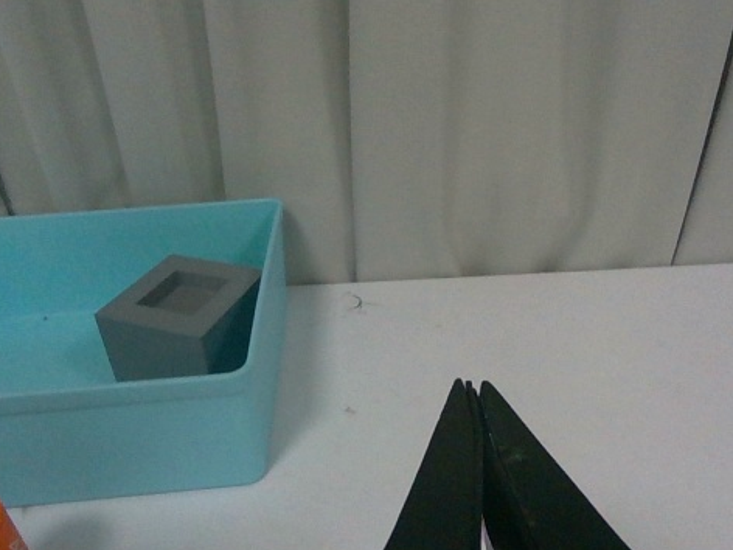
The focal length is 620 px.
If you measured straight from the spot at (457,131) to the spot at (448,137) with a ruler, what would you get?

11 millimetres.

How much distance lies between the spot at (485,496) and the spot at (216,529), point to point?

350 millimetres.

Estimate the depth separation of the spot at (674,382) relative to the spot at (216,529).

83 millimetres.

Check whether the spot at (457,131) lies at a greater depth than the spot at (319,527). Reply YES or NO.

YES.

Estimate, in the real 3D scene, the distance from the spot at (319,527) to the spot at (399,544).

345 millimetres.

Tell me how far into the scene the spot at (399,544) sits, measured from the camera.

67 millimetres.

